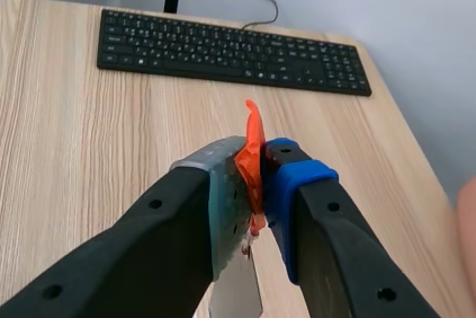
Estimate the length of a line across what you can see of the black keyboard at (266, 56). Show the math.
Real span ≈ 40.5 cm
Endpoints: (100, 39), (361, 66)
Apparent span = √((361 - 100)² + (66 - 39)²) = 262 px
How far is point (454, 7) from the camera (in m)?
0.715
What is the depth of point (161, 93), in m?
0.582
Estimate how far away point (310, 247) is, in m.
0.091
